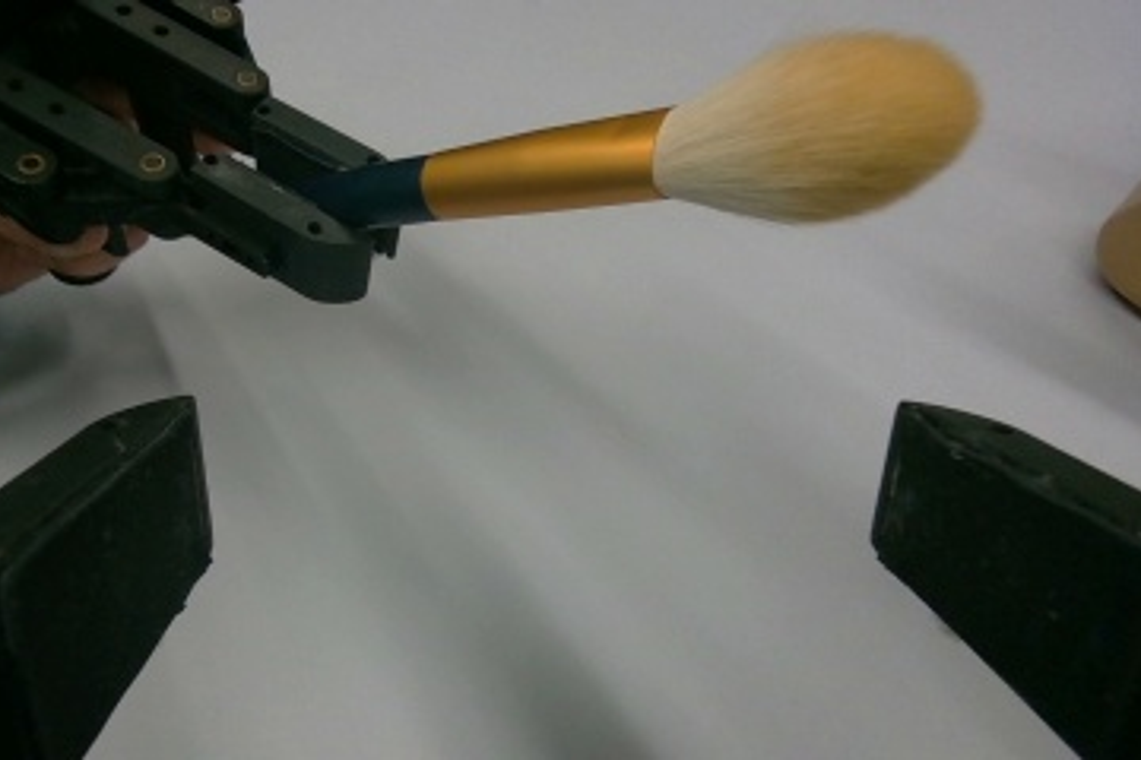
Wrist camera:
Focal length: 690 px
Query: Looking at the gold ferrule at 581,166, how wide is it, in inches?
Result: 0.5 in
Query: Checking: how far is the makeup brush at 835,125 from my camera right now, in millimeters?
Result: 81 mm
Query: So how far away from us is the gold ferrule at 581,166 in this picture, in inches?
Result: 4.2 in
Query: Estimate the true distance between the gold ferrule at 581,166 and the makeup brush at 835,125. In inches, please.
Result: 1.4 in
